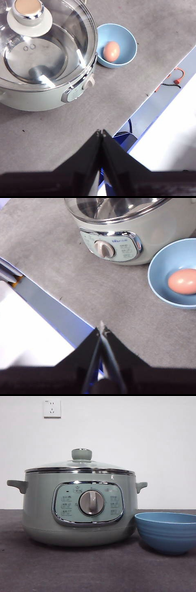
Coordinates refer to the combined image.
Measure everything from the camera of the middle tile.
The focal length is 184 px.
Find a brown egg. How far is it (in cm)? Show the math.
Location: (188, 281)
Edges: (187, 268), (187, 294)
Apparent size = 294 − 268 = 26 px
Real size ≈ 4.2 cm
Depth = focal length × real size ÷ apparent size = 184 × 4.2 ÷ 26 = 29.7 cm
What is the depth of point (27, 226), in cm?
60.9
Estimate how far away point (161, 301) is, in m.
0.334
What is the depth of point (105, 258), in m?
0.351
